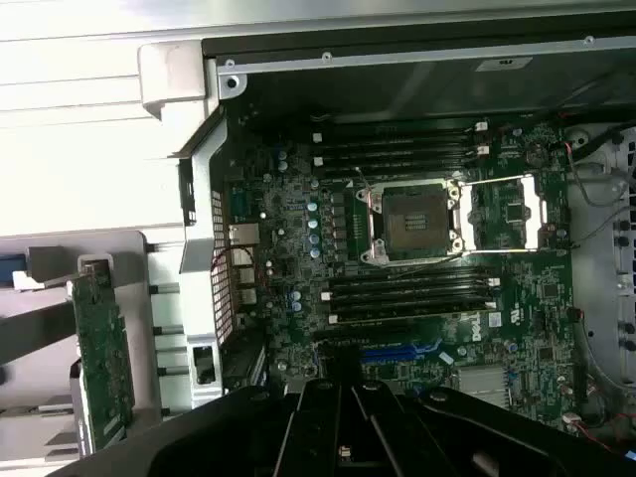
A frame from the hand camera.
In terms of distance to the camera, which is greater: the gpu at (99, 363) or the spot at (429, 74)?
The gpu at (99, 363)
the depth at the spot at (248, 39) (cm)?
20 centimetres
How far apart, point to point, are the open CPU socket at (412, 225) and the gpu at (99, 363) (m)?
0.28 metres
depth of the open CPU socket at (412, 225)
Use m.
0.35 metres
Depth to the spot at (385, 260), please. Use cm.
35 centimetres
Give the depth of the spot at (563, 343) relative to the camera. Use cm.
36 centimetres
